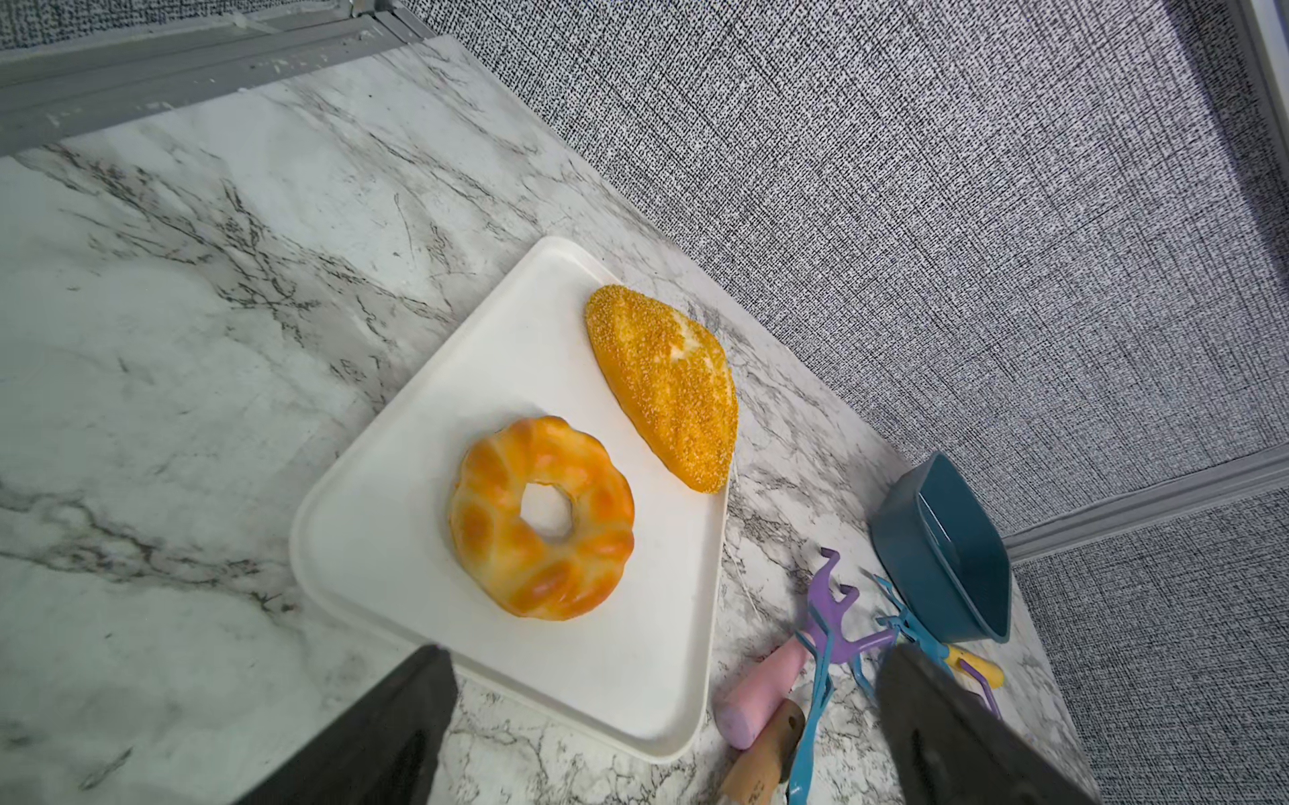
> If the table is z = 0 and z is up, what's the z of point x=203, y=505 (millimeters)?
0
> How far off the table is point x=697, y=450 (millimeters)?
31
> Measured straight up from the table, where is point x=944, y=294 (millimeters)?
167
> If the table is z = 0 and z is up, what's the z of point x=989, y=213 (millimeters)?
247
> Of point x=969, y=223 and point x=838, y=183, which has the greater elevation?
point x=969, y=223
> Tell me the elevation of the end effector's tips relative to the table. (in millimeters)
142
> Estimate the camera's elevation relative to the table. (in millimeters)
225
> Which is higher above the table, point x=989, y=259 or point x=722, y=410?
point x=989, y=259
